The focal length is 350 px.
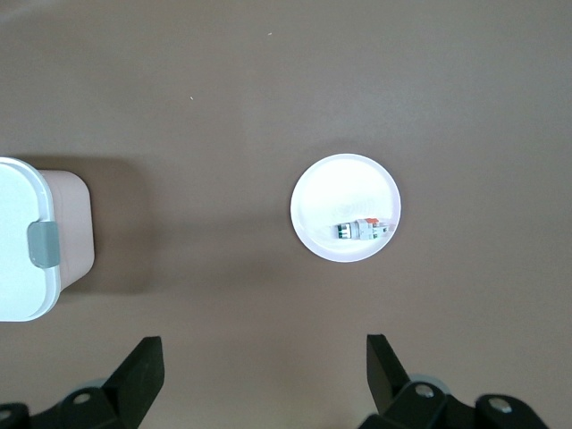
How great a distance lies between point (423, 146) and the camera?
0.579 meters

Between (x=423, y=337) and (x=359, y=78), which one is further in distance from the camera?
(x=423, y=337)

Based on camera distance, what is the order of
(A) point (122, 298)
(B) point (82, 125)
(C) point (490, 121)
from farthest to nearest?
(A) point (122, 298), (B) point (82, 125), (C) point (490, 121)

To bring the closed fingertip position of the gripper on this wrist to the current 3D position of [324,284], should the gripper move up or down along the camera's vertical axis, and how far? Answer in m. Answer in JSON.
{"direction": "down", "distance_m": 0.064}

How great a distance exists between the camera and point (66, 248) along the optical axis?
53.0cm

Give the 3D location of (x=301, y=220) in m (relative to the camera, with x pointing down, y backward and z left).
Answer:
(0.008, -0.601, -0.024)

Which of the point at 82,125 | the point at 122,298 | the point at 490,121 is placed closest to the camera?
the point at 490,121

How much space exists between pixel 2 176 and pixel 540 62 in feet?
2.687

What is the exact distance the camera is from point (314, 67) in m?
0.569

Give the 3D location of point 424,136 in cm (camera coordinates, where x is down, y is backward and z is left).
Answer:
(-13.3, -57.7, -22.9)

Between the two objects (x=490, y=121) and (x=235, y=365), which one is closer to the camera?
(x=490, y=121)

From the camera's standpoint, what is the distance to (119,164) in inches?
24.07

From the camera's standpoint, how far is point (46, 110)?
0.603 meters

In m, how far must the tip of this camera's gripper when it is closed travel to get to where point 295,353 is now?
0.524

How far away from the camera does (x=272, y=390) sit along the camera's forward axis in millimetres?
663

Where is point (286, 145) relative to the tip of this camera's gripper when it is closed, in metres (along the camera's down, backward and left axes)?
(-0.180, -0.428, -0.008)

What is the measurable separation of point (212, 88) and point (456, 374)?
2.219 feet

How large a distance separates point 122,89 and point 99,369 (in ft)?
1.755

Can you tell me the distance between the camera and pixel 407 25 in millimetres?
551

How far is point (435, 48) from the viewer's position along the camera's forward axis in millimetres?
555

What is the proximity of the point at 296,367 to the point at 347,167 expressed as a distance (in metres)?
0.385

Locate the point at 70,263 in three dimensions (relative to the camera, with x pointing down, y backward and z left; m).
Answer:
(0.075, -0.547, 0.347)

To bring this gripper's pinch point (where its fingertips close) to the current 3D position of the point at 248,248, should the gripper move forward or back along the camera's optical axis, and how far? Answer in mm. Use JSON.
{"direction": "forward", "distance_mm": 458}

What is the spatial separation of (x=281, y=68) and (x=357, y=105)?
142 millimetres

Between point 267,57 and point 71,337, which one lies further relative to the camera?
point 71,337

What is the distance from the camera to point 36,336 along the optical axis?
67.3 cm

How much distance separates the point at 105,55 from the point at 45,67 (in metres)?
0.109
